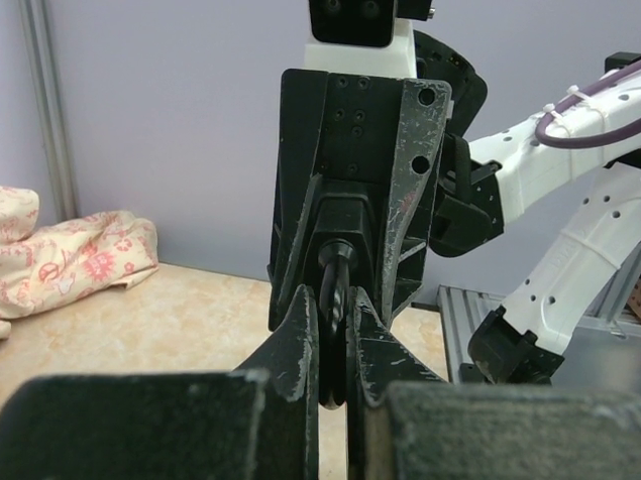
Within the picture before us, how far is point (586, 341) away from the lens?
27.38 inches

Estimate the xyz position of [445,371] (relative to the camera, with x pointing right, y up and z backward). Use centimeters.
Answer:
(2.4, -2.5, -8.1)

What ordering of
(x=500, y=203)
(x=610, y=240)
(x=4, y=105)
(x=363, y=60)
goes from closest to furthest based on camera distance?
1. (x=363, y=60)
2. (x=500, y=203)
3. (x=610, y=240)
4. (x=4, y=105)

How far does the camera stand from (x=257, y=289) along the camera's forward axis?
2.445 feet

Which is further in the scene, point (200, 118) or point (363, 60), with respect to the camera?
point (200, 118)

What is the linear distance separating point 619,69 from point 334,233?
374mm

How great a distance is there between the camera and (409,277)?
0.209 m

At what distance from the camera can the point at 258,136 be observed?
744 mm

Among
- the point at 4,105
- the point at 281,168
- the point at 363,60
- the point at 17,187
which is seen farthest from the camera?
the point at 17,187

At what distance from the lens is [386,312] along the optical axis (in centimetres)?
16.3

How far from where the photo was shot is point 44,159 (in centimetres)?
79.0

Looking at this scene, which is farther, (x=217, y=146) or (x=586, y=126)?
(x=217, y=146)

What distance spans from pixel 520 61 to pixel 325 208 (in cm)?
59.5

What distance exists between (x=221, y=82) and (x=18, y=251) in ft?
1.302

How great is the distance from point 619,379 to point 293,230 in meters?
0.670

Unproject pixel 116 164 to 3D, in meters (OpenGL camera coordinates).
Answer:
(-0.376, 0.139, -0.815)

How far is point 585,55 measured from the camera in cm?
60.3

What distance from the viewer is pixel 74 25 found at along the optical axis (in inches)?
28.32

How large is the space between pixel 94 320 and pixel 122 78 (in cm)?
40.4

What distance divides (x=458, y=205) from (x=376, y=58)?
129 mm

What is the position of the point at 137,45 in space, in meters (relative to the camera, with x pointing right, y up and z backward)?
(-0.297, 0.317, -0.716)

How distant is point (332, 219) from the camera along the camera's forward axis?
0.156 m

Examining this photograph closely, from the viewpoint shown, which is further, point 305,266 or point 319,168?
point 319,168
